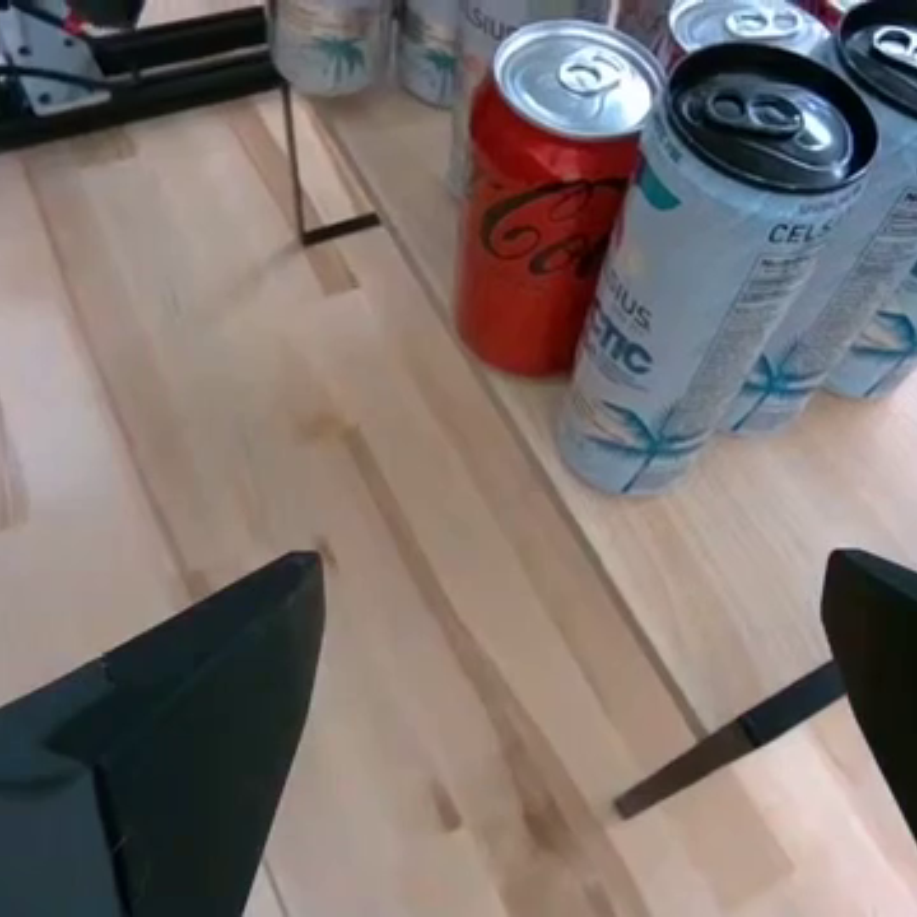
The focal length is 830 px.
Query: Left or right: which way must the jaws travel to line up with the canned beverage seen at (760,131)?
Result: Going by the photo, right.
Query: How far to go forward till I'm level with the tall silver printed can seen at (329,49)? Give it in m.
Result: About 0.311 m along the axis.
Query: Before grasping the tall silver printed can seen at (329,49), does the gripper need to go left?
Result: yes
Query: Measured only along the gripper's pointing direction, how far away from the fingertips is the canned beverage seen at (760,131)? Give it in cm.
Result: I'd say 11.7 cm.
